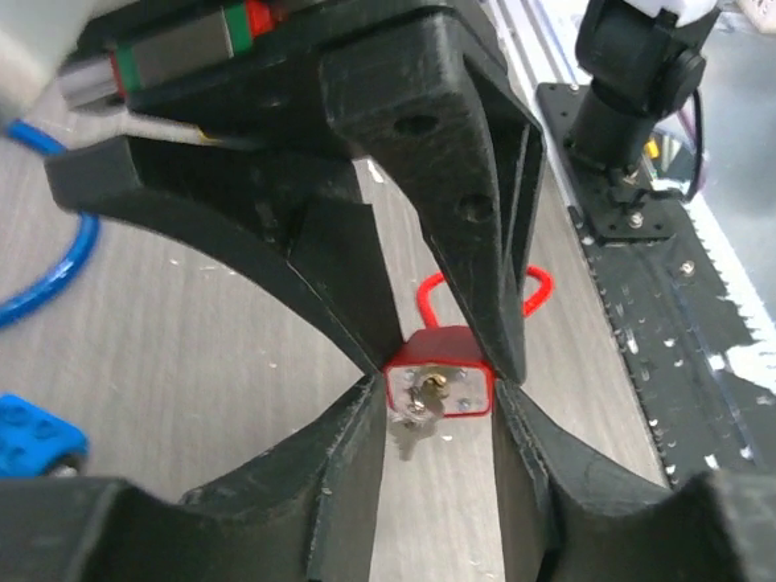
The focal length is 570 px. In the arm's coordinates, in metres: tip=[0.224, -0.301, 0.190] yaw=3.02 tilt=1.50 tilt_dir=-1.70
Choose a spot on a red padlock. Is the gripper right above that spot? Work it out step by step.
Red padlock: at (436, 373)
Going straight down, the gripper lands at: (403, 557)
Offset right in the image ≈ 0.002 m
Offset up in the image ≈ 0.015 m
Image right, in the arm's axes = (cos(yaw), sin(yaw)) = (cos(3.02), sin(3.02)) = (-0.993, 0.121)
Image up, in the arm's axes = (-sin(yaw), cos(yaw)) = (-0.121, -0.993)
Move = offset right × image right + offset up × image up = 0.002 × (-0.993, 0.121) + 0.015 × (-0.121, -0.993) = (-0.004, -0.015) m
Target = tip + move = (0.224, -0.301) + (-0.004, -0.015) = (0.220, -0.316) m
Length of the move = √((-0.004)² + (-0.015)²) = 0.016 m
Lined up (within 0.02 m)? 0.016 < 0.02, so yes
